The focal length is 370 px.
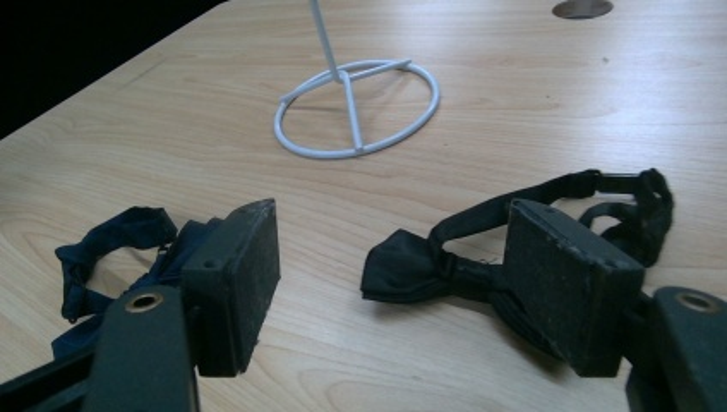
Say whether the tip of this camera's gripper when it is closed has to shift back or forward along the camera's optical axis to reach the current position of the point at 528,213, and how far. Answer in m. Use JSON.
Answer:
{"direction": "back", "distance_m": 0.023}

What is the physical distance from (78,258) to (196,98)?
0.21m

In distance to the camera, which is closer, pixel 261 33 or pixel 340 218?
pixel 340 218

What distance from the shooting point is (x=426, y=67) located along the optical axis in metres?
0.33

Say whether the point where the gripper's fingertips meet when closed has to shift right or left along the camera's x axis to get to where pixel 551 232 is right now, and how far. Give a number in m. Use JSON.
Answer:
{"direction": "right", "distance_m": 0.032}

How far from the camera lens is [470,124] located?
0.26 meters

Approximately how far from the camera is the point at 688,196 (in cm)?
18.4

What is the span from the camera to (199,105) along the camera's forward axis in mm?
371

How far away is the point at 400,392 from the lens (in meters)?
0.15

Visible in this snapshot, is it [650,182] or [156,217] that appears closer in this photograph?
[650,182]

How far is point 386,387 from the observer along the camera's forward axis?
0.15m

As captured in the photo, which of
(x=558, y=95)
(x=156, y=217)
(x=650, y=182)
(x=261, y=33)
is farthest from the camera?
(x=261, y=33)

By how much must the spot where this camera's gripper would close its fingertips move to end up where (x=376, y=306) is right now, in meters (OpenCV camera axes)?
(-0.002, 0.042, 0.067)

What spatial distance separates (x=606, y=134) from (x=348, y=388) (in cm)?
20.7

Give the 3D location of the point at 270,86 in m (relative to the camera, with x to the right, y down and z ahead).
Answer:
(-0.091, -0.117, 0.367)

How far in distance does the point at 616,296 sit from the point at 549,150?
0.592ft

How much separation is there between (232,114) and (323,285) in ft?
0.72

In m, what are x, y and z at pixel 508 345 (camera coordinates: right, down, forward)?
(0.060, 0.058, 0.154)

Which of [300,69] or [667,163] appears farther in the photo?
[300,69]

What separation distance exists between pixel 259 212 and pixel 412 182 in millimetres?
152

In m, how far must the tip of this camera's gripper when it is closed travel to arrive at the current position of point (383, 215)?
0.11

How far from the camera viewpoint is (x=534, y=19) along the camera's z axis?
34.7 centimetres

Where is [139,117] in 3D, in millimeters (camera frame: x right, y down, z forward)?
(-230, -91, 382)

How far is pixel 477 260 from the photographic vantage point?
0.606 feet

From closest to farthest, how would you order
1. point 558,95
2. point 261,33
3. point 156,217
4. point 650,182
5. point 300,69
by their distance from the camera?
point 650,182 → point 156,217 → point 558,95 → point 300,69 → point 261,33

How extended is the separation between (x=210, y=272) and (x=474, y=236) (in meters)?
0.15

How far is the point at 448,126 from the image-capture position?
263mm
